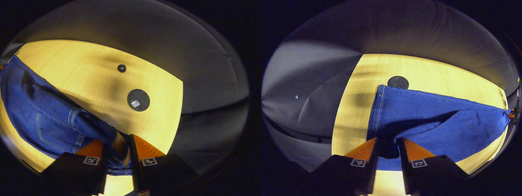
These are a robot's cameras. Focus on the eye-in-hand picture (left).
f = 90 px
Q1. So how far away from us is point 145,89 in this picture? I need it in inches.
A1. Close to 8.5 in.

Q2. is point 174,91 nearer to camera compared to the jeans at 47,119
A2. No.

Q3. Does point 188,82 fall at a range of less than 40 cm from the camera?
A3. Yes.

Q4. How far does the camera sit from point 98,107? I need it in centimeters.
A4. Somewhere near 16.9 cm.

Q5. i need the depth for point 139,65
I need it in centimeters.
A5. Roughly 23.4 cm.

